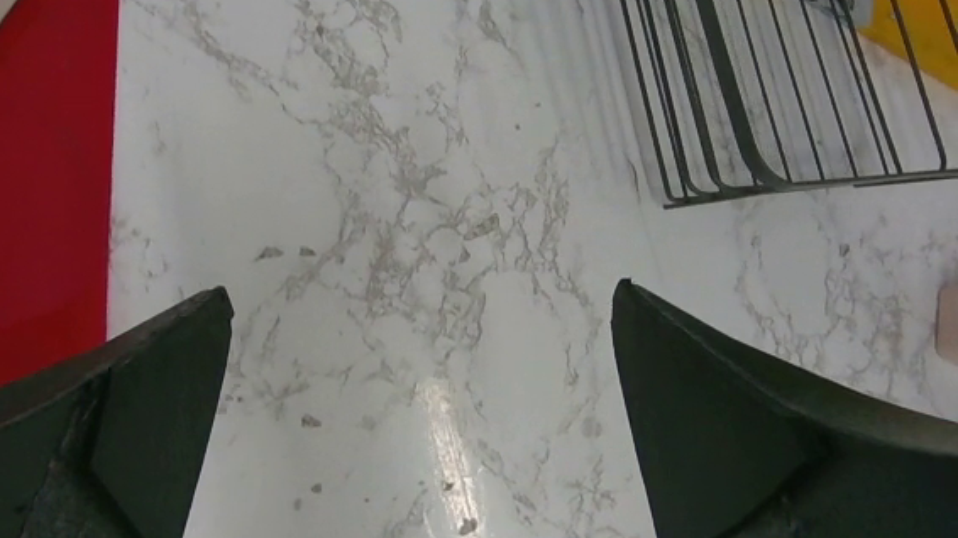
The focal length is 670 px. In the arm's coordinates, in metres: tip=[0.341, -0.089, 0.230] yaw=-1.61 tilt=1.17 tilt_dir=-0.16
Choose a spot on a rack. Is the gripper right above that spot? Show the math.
Rack: at (760, 92)
Spot straight below the gripper: (310, 363)
Gap right in the image ≈ 0.323 m
Gap up in the image ≈ 0.200 m
Image right, in the arm's axes = (cos(yaw), sin(yaw)) = (cos(-1.61), sin(-1.61)) = (-0.039, -0.999)
Image up, in the arm's axes = (-sin(yaw), cos(yaw)) = (0.999, -0.039)
Move = gap right × image right + gap up × image up = 0.323 × (-0.039, -0.999) + 0.200 × (0.999, -0.039) = (0.187, -0.330) m
New position = tip + move = (0.341, -0.089) + (0.187, -0.330) = (0.528, -0.419) m
Length of the move = √(0.187² + (-0.330)²) = 0.379 m
Lined up (within 0.02 m)? 0.379 ≥ 0.02, so no
